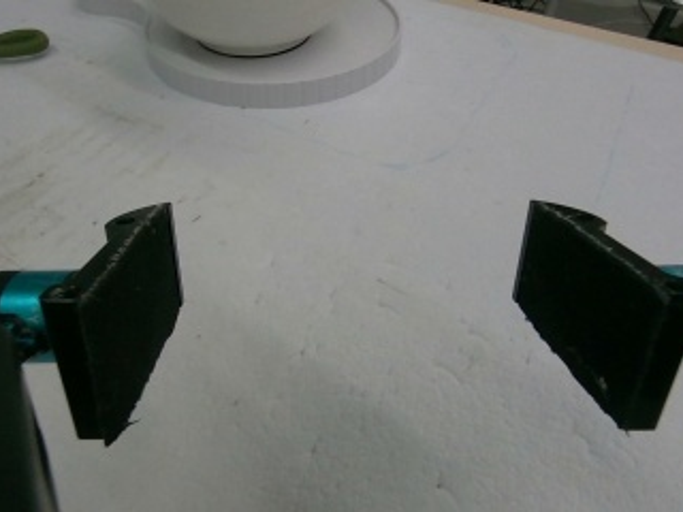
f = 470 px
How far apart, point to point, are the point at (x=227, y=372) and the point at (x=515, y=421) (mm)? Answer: Looks like 94 mm.
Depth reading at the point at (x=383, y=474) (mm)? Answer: Close to 137 mm.
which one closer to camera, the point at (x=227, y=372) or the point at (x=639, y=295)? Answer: I'd say the point at (x=639, y=295).
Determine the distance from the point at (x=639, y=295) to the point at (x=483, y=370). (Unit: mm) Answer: Looks like 87 mm.
